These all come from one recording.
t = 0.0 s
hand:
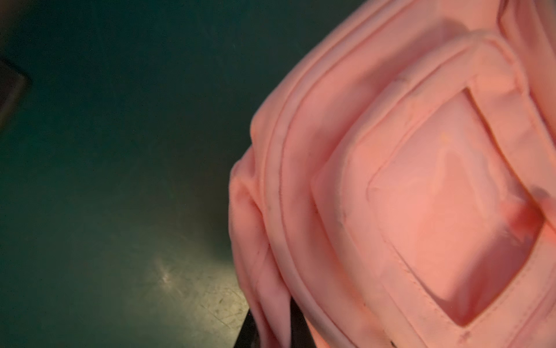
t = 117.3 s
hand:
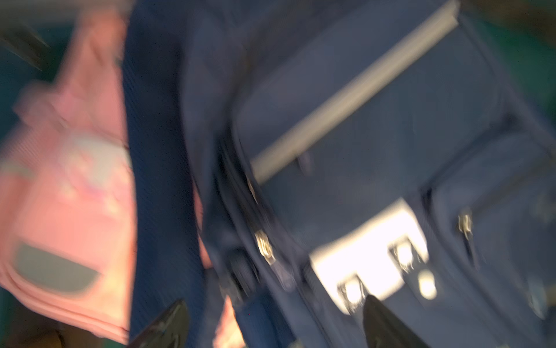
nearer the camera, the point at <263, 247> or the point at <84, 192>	point at <263, 247>
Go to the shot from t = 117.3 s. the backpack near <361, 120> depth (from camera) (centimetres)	17.0
